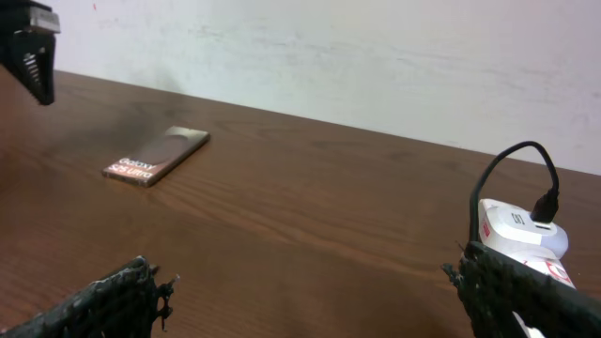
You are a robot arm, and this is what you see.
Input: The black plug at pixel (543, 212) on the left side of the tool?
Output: no
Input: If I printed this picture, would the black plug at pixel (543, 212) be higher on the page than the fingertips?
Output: yes
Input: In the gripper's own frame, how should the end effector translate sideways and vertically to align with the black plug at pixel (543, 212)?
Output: right: 24.0 cm and down: 9.2 cm
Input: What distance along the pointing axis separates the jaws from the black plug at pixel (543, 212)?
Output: 18.1 cm
